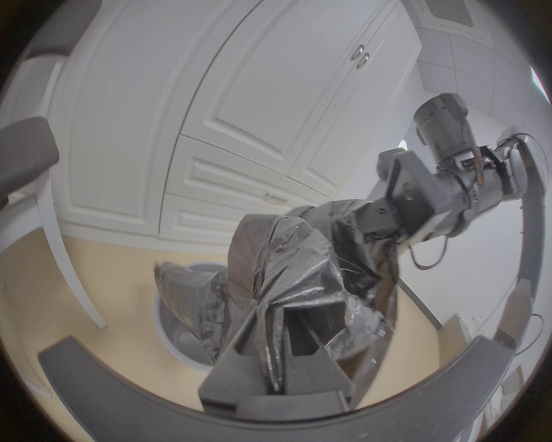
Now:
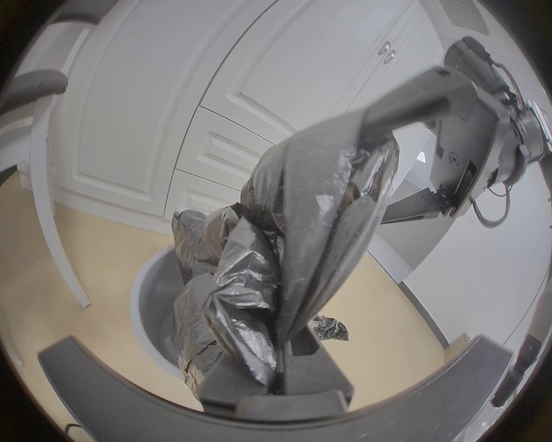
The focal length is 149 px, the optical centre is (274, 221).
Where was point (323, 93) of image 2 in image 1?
[295, 107]
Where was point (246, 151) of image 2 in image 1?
[228, 171]
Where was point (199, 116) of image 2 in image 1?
[181, 144]
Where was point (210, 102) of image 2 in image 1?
[190, 130]
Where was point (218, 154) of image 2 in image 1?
[202, 176]
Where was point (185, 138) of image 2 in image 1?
[170, 165]
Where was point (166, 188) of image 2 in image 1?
[158, 210]
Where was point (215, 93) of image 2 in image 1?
[193, 121]
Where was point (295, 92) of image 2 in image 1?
[269, 110]
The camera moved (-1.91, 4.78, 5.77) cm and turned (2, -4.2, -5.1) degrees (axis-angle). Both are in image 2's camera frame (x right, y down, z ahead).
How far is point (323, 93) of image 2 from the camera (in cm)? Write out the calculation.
Same point in image 1: (295, 107)
Lens distortion: too large to triangulate
Depth by eye ~ 36.0 cm
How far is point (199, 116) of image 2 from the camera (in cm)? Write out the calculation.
Same point in image 1: (181, 144)
Lens distortion: too large to triangulate
Depth by eye ~ 30.5 cm
